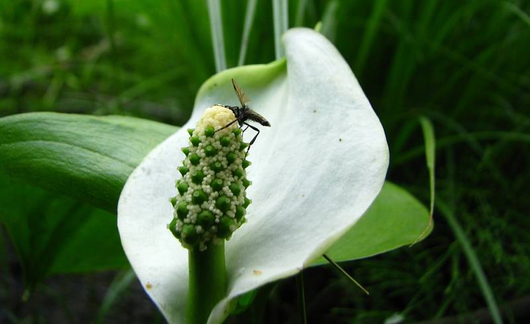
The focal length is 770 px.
Query: Can I get the width of the green spadix bumps?
Result: 11 millimeters
Query: Can I get the width of the fly on flower?
Result: 7 millimeters
Query: What is the length of the fly on flower at its widest or tallest, whichever is longer?
Result: 11 millimeters
Query: Work out how long the green spadix bumps is.
Result: 22 millimeters
Query: Where along the depth axis is the fly on flower, counting from the camera?
Result: 133 millimeters
Query: Which of the grass blade seen at x=430, y=167 and the thin stem seen at x=345, y=273 is at the greater distance from the camera?
Result: the grass blade
